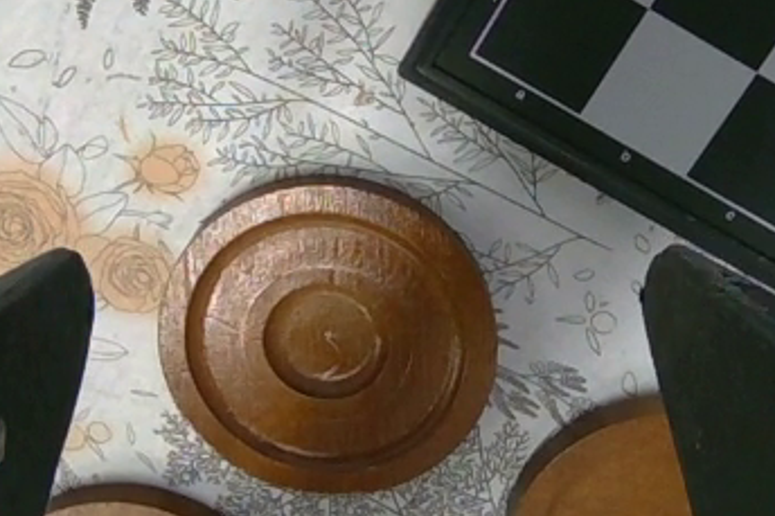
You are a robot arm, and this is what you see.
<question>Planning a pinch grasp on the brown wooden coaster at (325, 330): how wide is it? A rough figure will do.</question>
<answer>The brown wooden coaster at (325, 330) is roughly 108 millimeters across.</answer>
